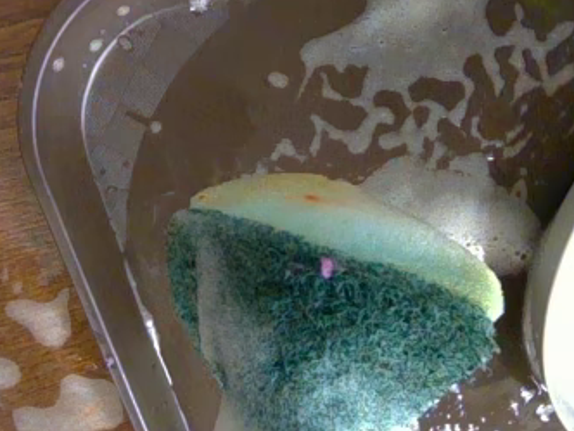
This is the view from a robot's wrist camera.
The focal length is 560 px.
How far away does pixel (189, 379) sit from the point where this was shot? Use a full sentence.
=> The range from the camera to pixel (189, 379) is 19.6 centimetres.
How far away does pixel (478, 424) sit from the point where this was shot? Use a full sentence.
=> The range from the camera to pixel (478, 424) is 23.7 centimetres.
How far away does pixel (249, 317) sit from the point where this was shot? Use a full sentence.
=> The range from the camera to pixel (249, 317) is 8.2 centimetres.
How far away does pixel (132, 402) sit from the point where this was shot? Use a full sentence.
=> The range from the camera to pixel (132, 402) is 17.7 centimetres.
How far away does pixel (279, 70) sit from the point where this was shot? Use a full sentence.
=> The range from the camera to pixel (279, 70) is 16.8 centimetres.
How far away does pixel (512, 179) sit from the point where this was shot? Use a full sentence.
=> The range from the camera to pixel (512, 179) is 19.9 centimetres.
